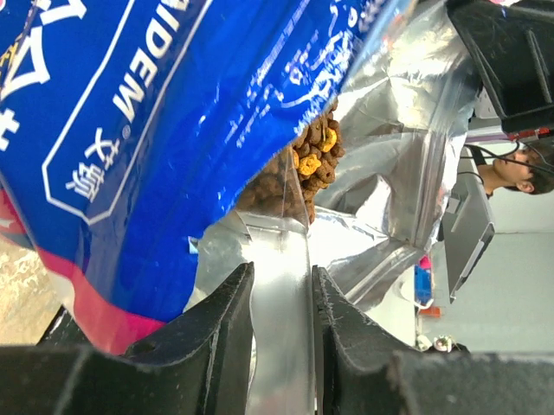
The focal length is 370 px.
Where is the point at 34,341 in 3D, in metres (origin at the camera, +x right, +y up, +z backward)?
(-0.171, -0.095, -0.272)

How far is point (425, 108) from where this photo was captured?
20.1 centimetres

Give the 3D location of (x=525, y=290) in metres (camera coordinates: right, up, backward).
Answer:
(1.928, -0.640, -2.722)

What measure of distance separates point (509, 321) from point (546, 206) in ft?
3.041

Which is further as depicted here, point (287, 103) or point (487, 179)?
point (487, 179)

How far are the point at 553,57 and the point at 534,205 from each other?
315.9 cm

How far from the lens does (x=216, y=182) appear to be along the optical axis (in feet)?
0.306

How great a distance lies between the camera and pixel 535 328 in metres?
2.544

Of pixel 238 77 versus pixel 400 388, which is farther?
pixel 238 77

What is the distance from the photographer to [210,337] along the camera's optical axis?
0.081m

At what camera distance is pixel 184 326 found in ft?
0.289

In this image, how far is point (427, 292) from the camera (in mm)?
2797

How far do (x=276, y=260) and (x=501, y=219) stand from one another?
3.377 meters

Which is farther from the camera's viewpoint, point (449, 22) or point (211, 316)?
point (449, 22)

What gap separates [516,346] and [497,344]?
12.4 cm

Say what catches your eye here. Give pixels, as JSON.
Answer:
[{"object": "clear plastic scoop", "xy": [282, 250]}]

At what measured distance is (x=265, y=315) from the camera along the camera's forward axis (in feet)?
0.404

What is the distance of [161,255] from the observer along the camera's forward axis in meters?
0.094
